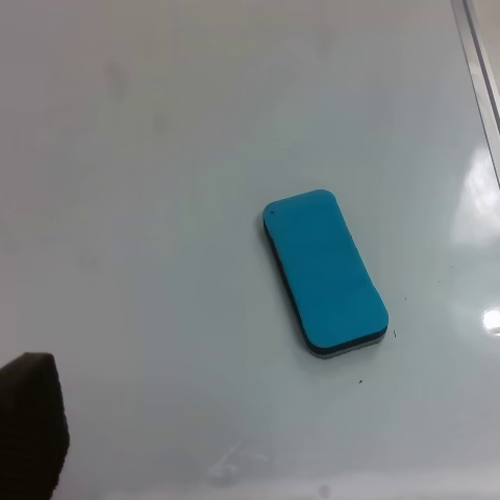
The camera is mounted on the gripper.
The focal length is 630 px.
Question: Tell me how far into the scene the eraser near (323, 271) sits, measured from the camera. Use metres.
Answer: about 0.386 m

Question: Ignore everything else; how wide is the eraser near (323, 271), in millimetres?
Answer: about 50 mm

